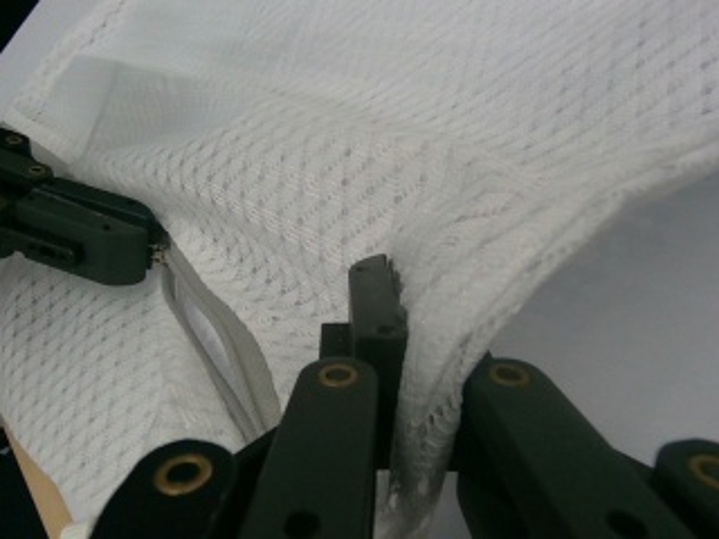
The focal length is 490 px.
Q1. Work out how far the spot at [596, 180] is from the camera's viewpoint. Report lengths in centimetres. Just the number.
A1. 9.2

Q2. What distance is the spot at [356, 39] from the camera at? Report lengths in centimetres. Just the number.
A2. 19.6

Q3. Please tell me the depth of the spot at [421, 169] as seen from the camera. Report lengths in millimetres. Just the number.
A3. 134

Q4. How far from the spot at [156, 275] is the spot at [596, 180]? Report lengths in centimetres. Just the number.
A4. 15.9

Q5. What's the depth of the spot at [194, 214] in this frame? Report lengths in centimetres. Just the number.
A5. 17.6

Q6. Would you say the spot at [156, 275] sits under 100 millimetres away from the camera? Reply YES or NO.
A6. NO

